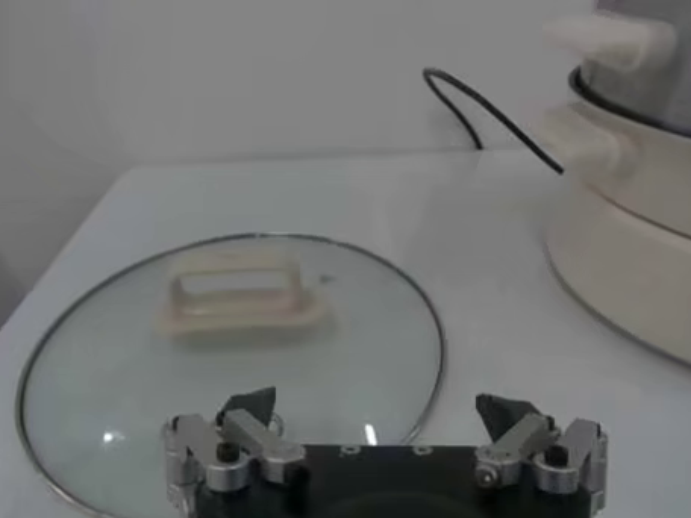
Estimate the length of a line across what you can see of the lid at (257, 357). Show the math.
Real span ≈ 27.6 cm
Opposite edges: (26, 447), (423, 293)
Apparent span = √((423 - 26)² + (447 - 293)²) = 426 px
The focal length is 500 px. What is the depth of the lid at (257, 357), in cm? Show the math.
Depth = focal length · real span / apparent span = 500 · 27.6 / 426 = 32.4 cm
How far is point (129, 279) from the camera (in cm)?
41.0
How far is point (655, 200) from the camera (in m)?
0.295
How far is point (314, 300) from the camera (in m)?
0.342
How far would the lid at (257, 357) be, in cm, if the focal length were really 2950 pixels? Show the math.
Depth = focal length · real span / apparent span = 2950 · 27.6 / 426 = 191.1 cm
